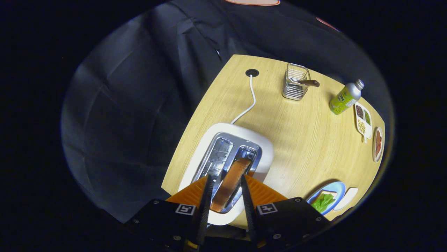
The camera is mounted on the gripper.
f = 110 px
**Question:** What's the front-to-back distance from pixel (196, 208) to the round black grommet located at (251, 73), relative to the camera?
[A] 35.0 cm [B] 7.4 cm [C] 16.1 cm [D] 3.4 cm
**Answer:** [A] 35.0 cm

**Question:** If I'm looking through this camera, how far away is the wooden worktop located at (307, 140)?
[A] 41.5 cm [B] 20.1 cm [C] 14.0 cm [D] 28.9 cm
**Answer:** [D] 28.9 cm

**Question:** Find the distance between pixel (212, 162) and the camera.
[A] 19.2 cm [B] 7.1 cm [C] 11.7 cm [D] 31.5 cm
**Answer:** [A] 19.2 cm

**Question:** What's nearer the camera in this picture, the brown handle located at (309, 82) or pixel (235, 102)?
[A] the brown handle located at (309, 82) [B] pixel (235, 102)
**Answer:** [A] the brown handle located at (309, 82)

